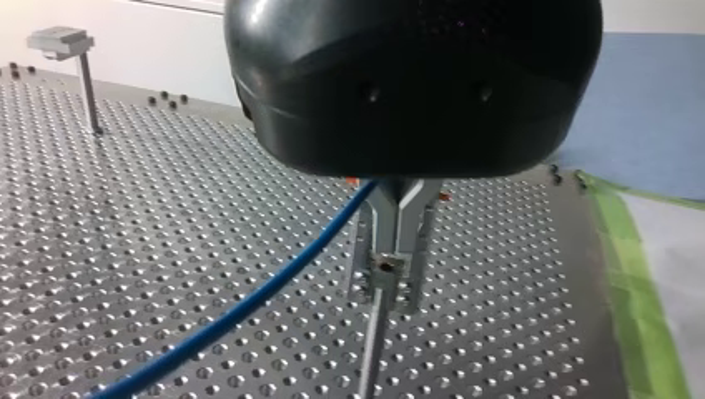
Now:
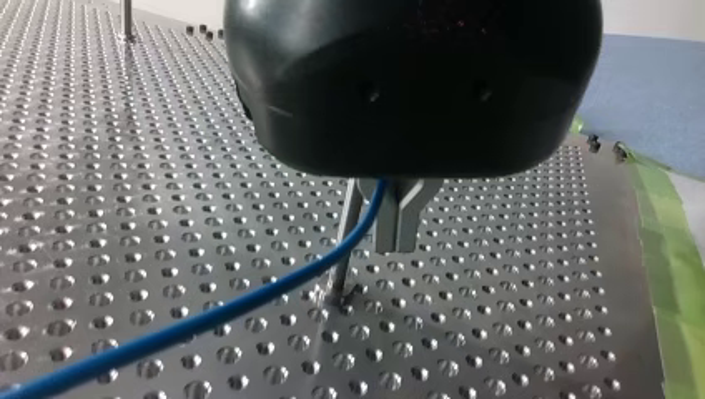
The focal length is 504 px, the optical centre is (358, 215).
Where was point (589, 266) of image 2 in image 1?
[568, 350]
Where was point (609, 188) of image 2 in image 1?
[575, 237]
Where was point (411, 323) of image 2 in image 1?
out of view
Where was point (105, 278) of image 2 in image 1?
out of view
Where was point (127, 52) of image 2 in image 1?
[97, 147]
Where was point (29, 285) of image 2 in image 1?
out of view
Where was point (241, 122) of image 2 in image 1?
[229, 228]
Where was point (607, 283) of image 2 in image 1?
[586, 367]
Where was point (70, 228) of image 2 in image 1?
out of view
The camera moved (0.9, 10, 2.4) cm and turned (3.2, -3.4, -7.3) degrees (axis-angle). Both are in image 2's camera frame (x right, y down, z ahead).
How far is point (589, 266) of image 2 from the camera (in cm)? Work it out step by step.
In image 1: (568, 350)
Lens distortion: small
With the camera's turn undone = (568, 350) rotated by (-3.2, 3.4, 7.3) degrees = (586, 414)
Shift in y = 414 - 266 = 148 px
Pixels from centre = 414 - 215 = 199 px
Depth = (focal length * move down - pixels from centre * move ahead) / shift = (504 * 10 - 199 * 2.4) / 148 = (5040 - 477.6) / 148 = 4562.4 / 148 = 30.8 cm
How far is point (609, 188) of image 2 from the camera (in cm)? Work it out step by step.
In image 1: (575, 237)
Lens distortion: small
With the camera's turn undone = (575, 237) rotated by (-3.2, 3.4, 7.3) degrees = (606, 297)
Shift in y = 297 - 188 = 109 px
Pixels from centre = 297 - 215 = 82 px
Depth = (focal length * move down - pixels from centre * move ahead) / shift = (504 * 10 - 82 * 2.4) / 109 = (5040 - 196.8) / 109 = 4843.2 / 109 = 44.4 cm
